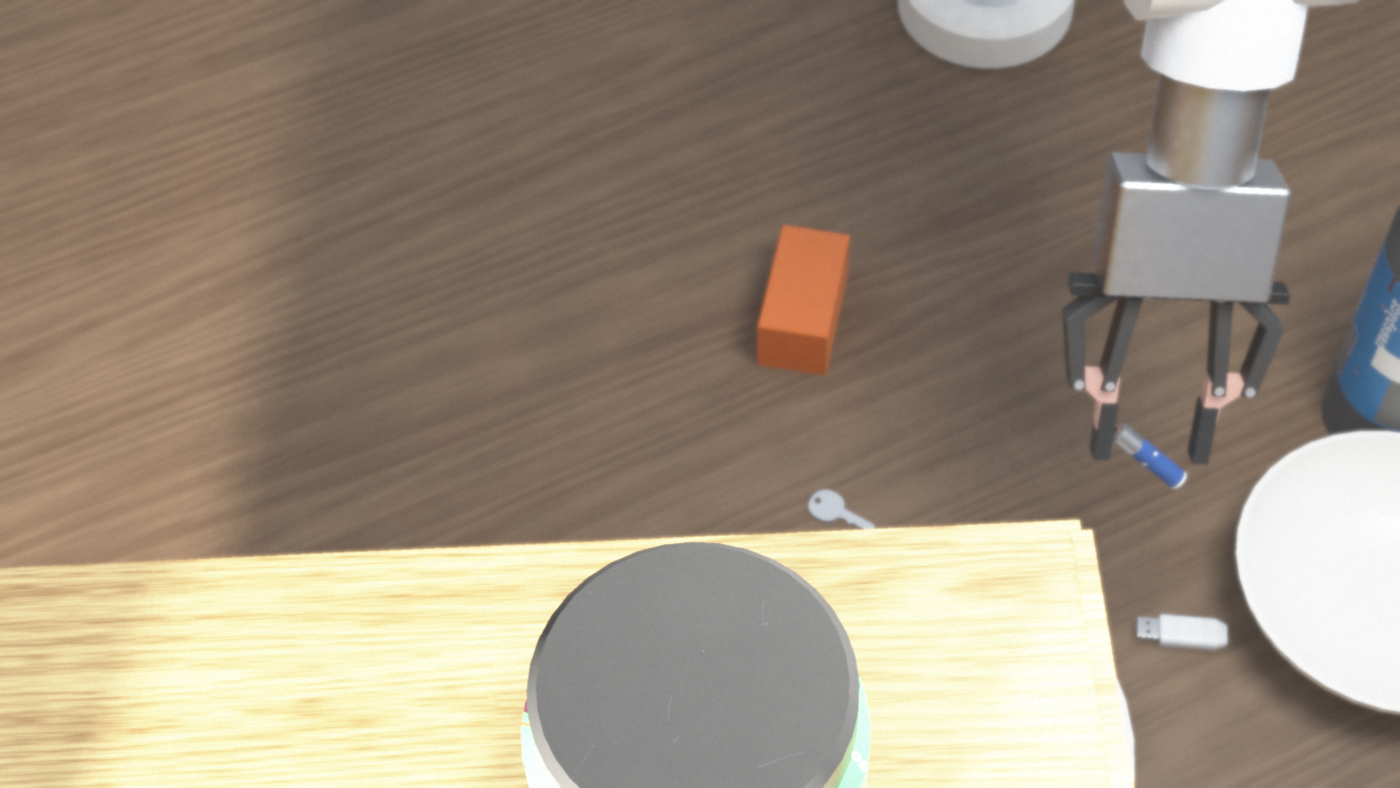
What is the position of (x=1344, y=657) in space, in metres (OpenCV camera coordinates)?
(0.345, 0.141, 1.108)

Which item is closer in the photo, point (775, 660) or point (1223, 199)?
point (775, 660)

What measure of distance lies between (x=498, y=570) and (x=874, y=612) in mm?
101

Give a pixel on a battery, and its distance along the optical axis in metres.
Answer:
(1148, 455), 1.020 metres

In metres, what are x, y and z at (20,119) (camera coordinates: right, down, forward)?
(-0.445, -0.180, 1.356)

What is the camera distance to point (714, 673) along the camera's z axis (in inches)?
15.31

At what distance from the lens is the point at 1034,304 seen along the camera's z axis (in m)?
1.250

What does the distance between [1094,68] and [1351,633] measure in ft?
1.402

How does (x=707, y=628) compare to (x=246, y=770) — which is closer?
(x=707, y=628)

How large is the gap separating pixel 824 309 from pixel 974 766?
27.48 inches

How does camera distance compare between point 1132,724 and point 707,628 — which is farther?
point 1132,724

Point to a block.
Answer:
[803,300]

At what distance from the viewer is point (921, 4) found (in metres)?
1.344

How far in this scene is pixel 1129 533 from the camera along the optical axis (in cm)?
115.9

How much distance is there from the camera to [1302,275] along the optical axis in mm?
1256

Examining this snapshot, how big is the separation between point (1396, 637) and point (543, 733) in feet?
2.751

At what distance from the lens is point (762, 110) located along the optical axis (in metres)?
1.342

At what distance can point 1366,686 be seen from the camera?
42.99 inches

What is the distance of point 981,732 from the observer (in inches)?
20.61
